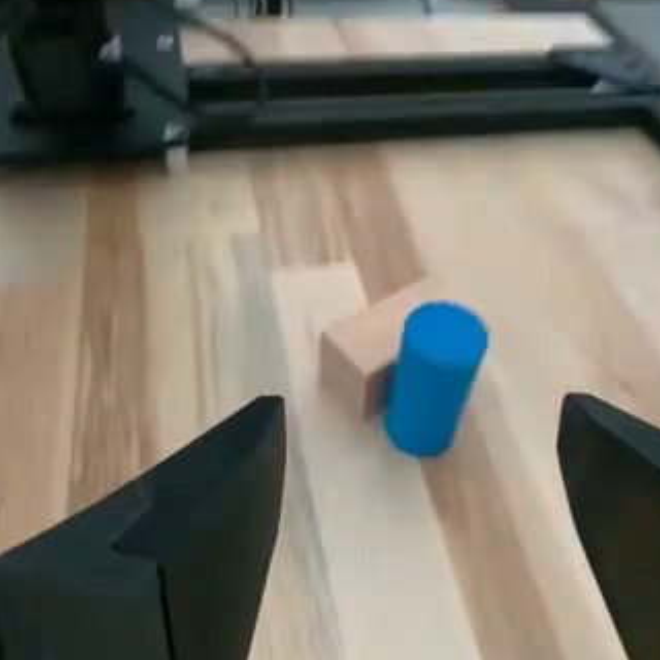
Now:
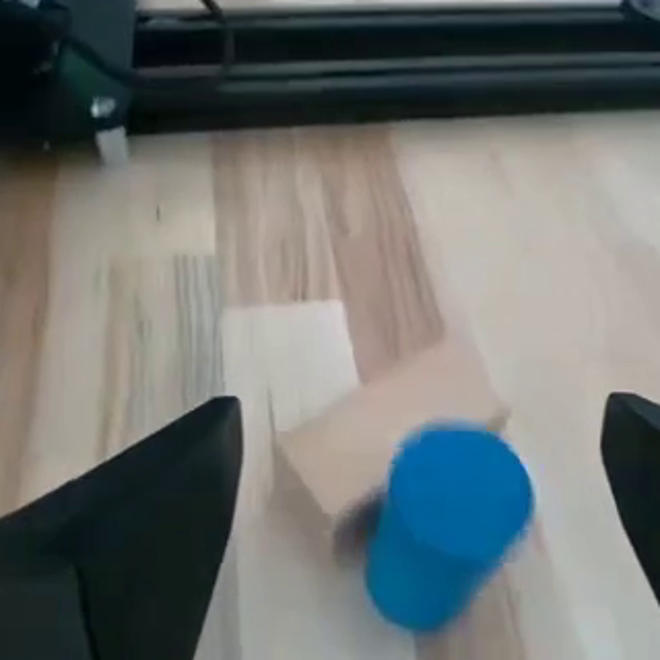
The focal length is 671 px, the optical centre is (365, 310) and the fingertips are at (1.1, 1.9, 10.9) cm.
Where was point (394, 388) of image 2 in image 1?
[396, 300]
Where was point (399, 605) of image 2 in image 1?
[409, 436]
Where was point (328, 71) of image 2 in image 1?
[333, 105]
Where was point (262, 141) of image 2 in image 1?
[285, 156]
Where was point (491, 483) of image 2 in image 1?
[466, 326]
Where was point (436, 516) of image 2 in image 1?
[435, 347]
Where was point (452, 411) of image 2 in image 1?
[438, 298]
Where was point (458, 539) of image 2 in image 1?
[449, 358]
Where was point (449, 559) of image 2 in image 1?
[445, 371]
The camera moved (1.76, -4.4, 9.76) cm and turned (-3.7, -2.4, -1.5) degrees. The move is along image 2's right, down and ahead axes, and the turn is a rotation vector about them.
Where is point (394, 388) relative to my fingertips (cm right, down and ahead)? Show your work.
Same point in image 1: (396, 300)
Lens distortion: small
Without the rotation = (396, 300) rotated by (3.7, 2.4, 1.5) degrees = (425, 258)
Disparity in y = 258 - 388 = -130 px
Pixels from centre = 258 - 310 = -52 px
Depth = (focal length * move down - pixels from centre * move ahead) / disparity = (671 * (-4.4) - (-52) * 9.76) / (-130) = (-2952.4 - (-507.52)) / (-130) = -2444.88 / (-130) = 18.8 cm
Right of the camera = (x - centre x) * depth / focal length = (394 - 365) * 18.8 / 671 = 0.8 cm
Down from the camera = (y - centre y) * depth / focal length = (388 - 310) * 18.8 / 671 = 2.2 cm
Offset = (right, down, depth) - fingertips = (0.8, 2.2, 18.8) - (1.1, 1.9, 10.9) = (-0.3, 0.3, 7.9) cm
Would the fingertips close on that exact spot? no
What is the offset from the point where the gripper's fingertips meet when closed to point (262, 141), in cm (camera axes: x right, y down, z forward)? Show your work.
Same point in image 1: (285, 156)
Lens distortion: small
Without the rotation = (285, 156) rotated by (3.7, 2.4, 1.5) degrees = (317, 109)
Disparity in x = 317 - 262 = 55 px
Pixels from centre = 317 - 365 = -48 px
Depth = (focal length * move right - pixels from centre * move ahead) / disparity = (671 * 1.76 - (-48) * 9.76) / 55 = (1180.96 - (-468.48)) / 55 = 1649.44 / 55 = 30.0 cm
Right of the camera = (x - centre x) * depth / focal length = (262 - 365) * 30.0 / 671 = -4.6 cm
Down from the camera = (y - centre y) * depth / focal length = (141 - 310) * 30.0 / 671 = -7.6 cm
Offset = (right, down, depth) - fingertips = (-4.6, -7.6, 30.0) - (1.1, 1.9, 10.9) = (-5.7, -9.5, 19.1) cm
Would the fingertips close on that exact spot? no
